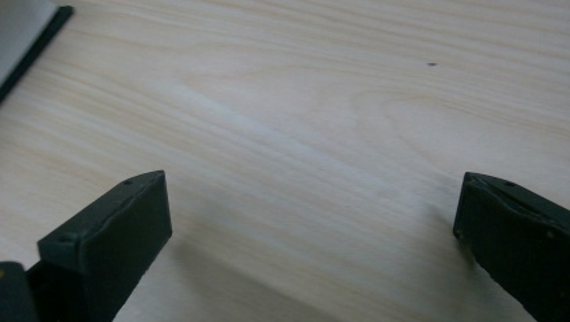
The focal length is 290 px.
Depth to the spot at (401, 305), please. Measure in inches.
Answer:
The spot at (401, 305) lies at roughly 3.4 inches from the camera.
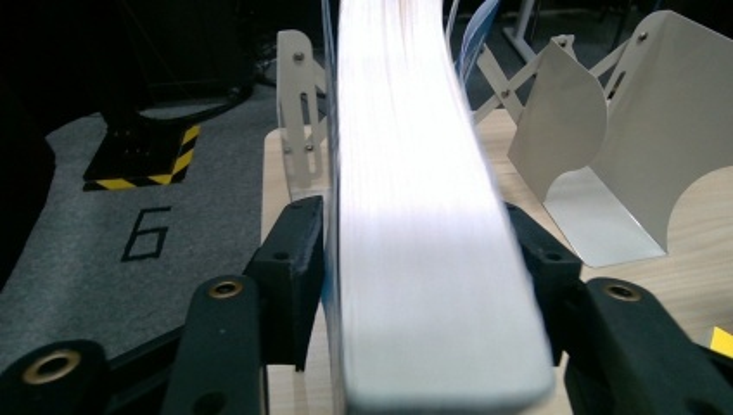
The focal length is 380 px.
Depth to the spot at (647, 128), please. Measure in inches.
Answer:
The spot at (647, 128) lies at roughly 14.0 inches from the camera.
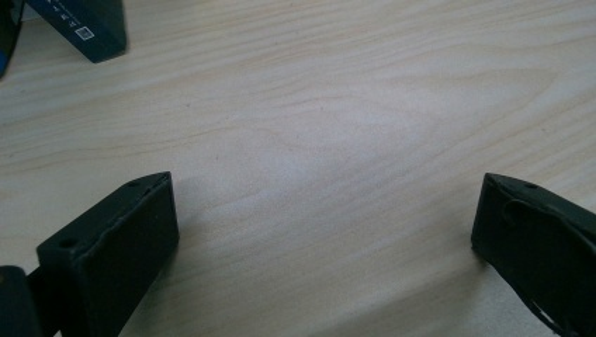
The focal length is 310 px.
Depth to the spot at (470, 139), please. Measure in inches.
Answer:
The spot at (470, 139) lies at roughly 4.4 inches from the camera.
